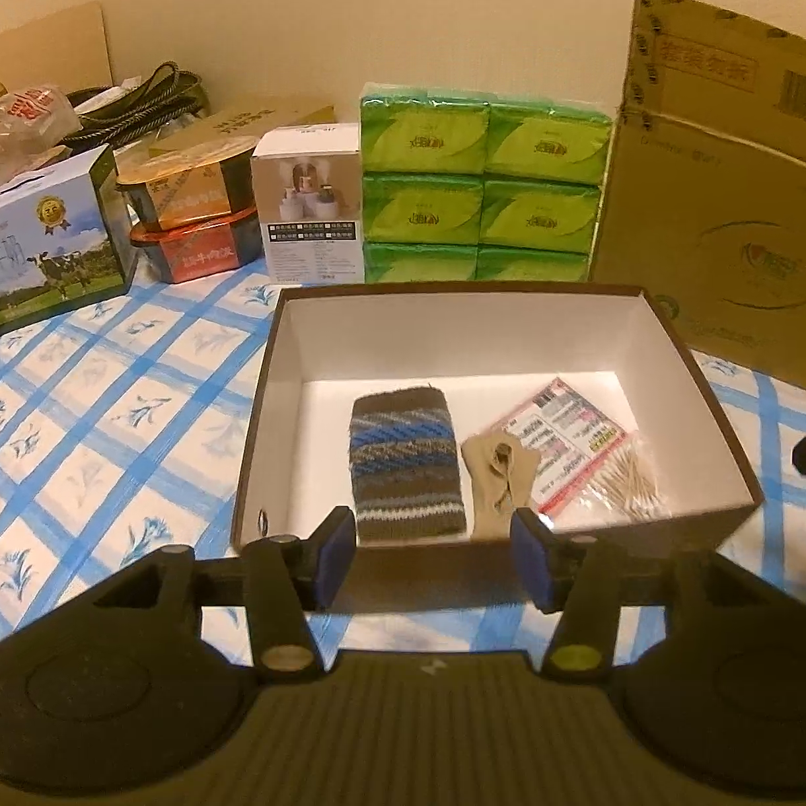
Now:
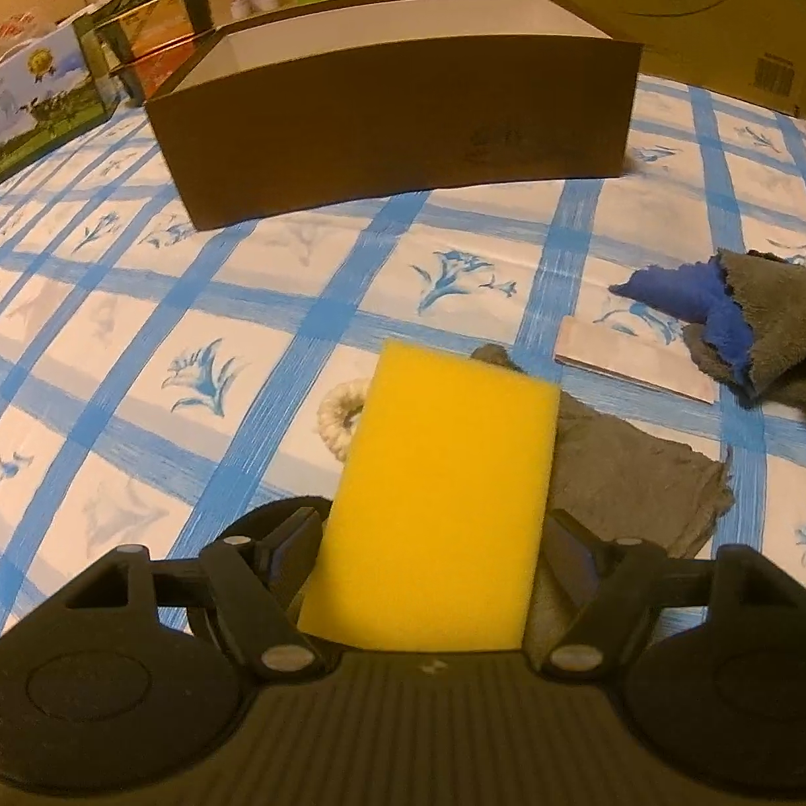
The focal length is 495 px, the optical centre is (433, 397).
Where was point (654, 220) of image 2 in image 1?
hidden
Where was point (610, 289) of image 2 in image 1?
hidden
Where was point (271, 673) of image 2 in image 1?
on the gripper
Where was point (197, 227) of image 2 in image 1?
hidden
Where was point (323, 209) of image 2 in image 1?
[420, 619]
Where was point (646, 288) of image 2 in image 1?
hidden
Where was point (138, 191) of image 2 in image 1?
[187, 492]
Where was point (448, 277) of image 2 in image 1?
hidden
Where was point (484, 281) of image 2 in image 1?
hidden
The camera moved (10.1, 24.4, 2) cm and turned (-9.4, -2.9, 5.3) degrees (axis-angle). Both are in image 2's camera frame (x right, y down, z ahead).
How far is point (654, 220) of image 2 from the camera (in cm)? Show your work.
Match in image 1: hidden, so can't triangulate
Depth ≈ 31.2 cm
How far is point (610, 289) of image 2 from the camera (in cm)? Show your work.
Match in image 1: hidden, so can't triangulate
Depth ≈ 27.5 cm
